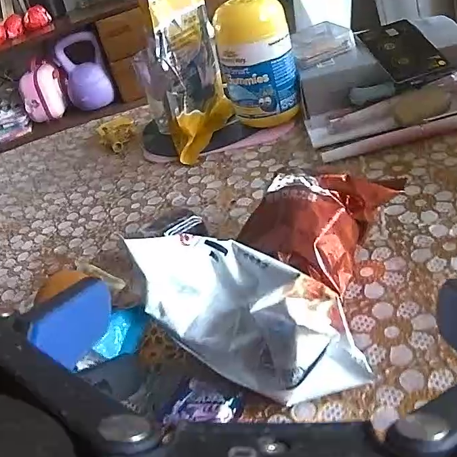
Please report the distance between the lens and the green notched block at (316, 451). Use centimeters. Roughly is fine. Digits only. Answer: No green notched block visible.
Check whether the camera can see a small purple wrapper. (Y/N) Answer: Y.
What's the minimum gripper opening that fits around the silver bag at (246, 307), in centimeters? Roughly is fine. Digits only. Answer: 5
what depth is the red-brown packet at (314, 228) at
Use centimeters. Roughly is fine. Digits only. Answer: 23
